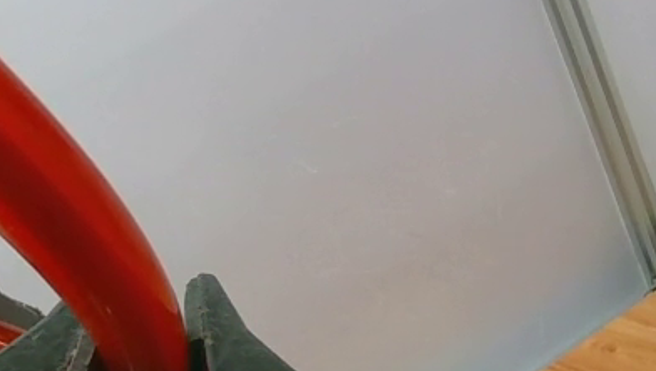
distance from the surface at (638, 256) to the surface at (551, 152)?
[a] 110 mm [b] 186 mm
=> b
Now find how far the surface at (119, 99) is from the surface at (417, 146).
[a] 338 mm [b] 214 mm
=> a
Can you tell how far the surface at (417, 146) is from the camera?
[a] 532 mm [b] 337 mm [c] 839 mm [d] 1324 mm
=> c
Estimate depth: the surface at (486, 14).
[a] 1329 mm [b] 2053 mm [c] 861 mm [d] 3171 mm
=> c
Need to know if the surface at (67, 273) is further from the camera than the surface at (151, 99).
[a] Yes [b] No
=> b
